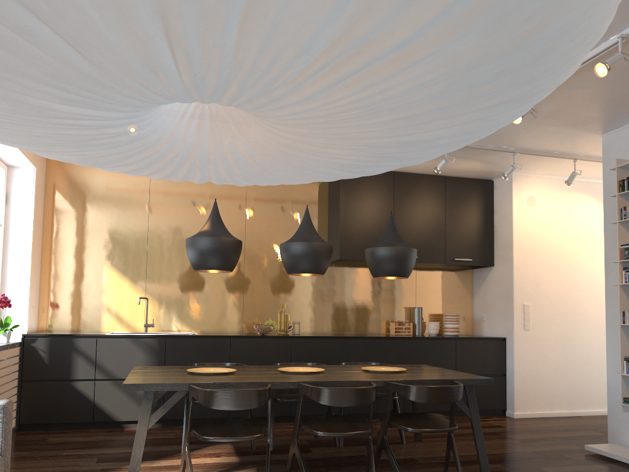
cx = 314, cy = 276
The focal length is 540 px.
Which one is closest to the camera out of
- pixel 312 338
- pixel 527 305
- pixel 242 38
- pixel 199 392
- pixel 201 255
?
pixel 242 38

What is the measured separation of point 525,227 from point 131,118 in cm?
593

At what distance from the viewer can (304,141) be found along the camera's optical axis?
3.56ft

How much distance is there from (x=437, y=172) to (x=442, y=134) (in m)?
4.39

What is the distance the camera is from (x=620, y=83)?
387 centimetres

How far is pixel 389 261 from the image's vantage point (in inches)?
164

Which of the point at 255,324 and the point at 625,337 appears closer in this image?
the point at 625,337

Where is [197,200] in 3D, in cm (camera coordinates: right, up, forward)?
(-133, 86, 615)

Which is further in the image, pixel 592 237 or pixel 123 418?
pixel 592 237

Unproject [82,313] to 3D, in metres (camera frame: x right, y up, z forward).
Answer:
(-2.46, -0.39, 5.77)

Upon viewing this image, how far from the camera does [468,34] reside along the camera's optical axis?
0.74 m

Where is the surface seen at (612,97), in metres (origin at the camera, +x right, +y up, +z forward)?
(2.25, 1.36, 4.11)

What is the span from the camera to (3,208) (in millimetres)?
5138

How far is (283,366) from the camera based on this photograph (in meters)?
4.48

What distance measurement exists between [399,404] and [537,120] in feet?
10.3

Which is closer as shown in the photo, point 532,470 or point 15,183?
point 532,470

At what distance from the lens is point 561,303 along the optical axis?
6.31 meters

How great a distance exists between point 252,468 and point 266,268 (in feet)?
9.26

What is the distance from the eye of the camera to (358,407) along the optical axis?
226 inches

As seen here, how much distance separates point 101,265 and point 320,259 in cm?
297

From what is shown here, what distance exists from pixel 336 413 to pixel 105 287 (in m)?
2.80

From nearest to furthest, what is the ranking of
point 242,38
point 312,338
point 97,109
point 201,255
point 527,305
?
1. point 242,38
2. point 97,109
3. point 201,255
4. point 312,338
5. point 527,305

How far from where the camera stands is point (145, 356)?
523cm
